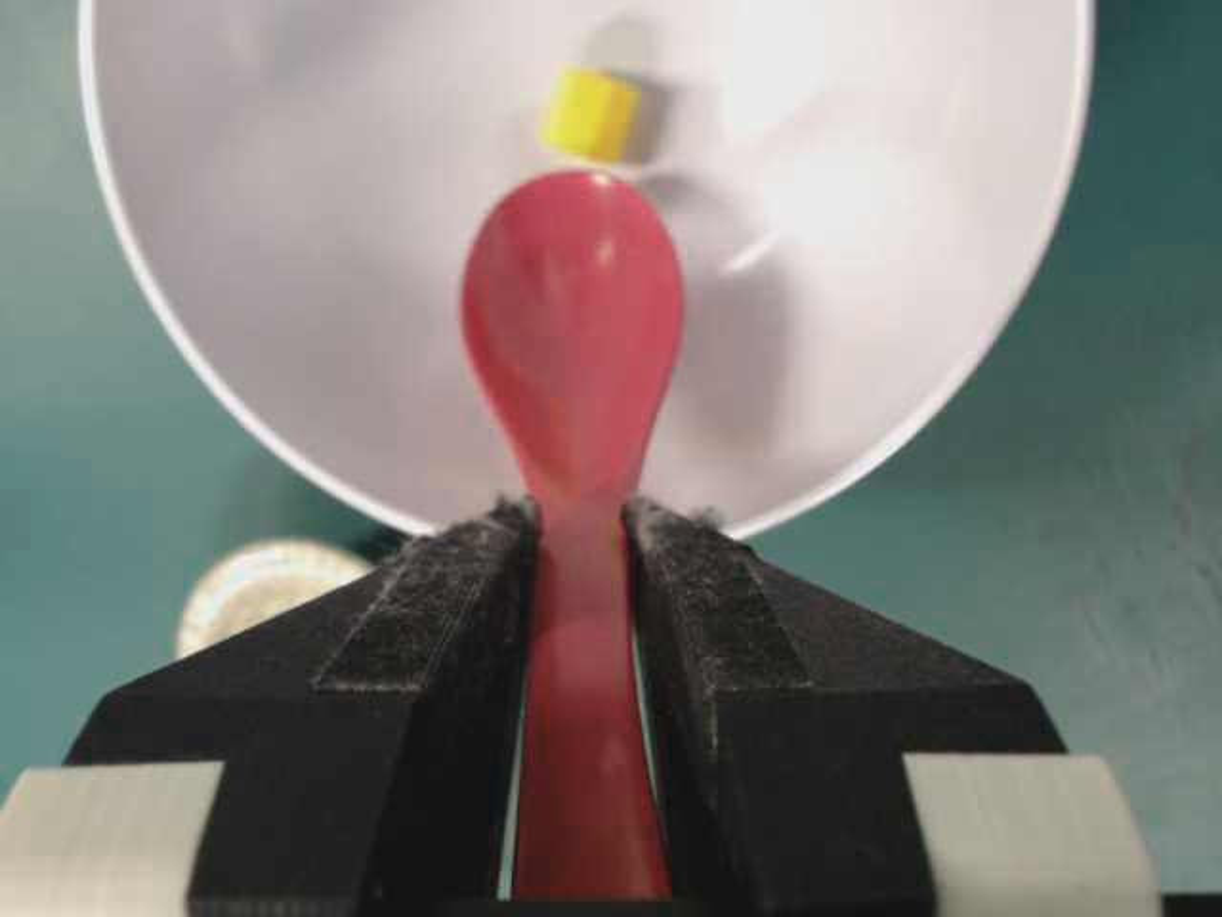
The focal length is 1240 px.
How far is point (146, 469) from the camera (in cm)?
29.9
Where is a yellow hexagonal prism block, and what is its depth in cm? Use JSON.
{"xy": [589, 113], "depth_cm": 20.5}
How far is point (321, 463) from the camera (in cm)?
19.8
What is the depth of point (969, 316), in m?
0.173
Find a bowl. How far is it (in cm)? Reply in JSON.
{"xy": [917, 381], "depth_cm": 17.7}
